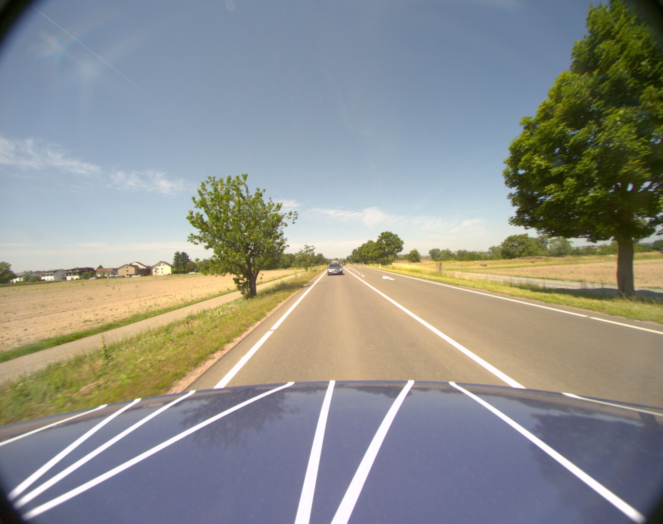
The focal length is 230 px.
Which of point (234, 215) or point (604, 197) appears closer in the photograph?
point (604, 197)

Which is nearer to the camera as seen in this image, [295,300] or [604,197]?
[604,197]

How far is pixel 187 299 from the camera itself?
71.9ft

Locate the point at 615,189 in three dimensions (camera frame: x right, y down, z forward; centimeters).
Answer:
(787, -209, 648)

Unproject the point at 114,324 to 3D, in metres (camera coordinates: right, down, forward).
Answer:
(-11.31, 3.11, 12.09)

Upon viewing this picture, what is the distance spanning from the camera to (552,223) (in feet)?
27.0

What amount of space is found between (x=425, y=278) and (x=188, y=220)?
16948 mm

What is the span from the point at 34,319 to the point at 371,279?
23978 millimetres

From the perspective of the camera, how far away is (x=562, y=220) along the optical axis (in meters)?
8.13

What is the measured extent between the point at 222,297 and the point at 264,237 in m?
11.8

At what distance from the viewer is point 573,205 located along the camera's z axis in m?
7.10

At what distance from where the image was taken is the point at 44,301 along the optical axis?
2594cm

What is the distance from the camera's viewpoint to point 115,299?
23717 millimetres

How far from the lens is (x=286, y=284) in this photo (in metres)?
19.1

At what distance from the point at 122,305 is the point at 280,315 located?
69.2 ft

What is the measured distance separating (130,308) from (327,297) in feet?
56.2

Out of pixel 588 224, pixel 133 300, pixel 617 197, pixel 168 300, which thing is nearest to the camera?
pixel 617 197

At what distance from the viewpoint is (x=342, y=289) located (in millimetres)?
13986

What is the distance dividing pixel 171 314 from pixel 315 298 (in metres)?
10.4

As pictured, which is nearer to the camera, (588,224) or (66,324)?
(588,224)

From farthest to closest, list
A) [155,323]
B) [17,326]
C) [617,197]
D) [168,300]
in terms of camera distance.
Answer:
1. [168,300]
2. [17,326]
3. [155,323]
4. [617,197]

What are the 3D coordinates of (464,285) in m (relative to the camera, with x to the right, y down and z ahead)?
(7.56, 1.19, 13.40)

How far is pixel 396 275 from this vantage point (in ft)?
82.9
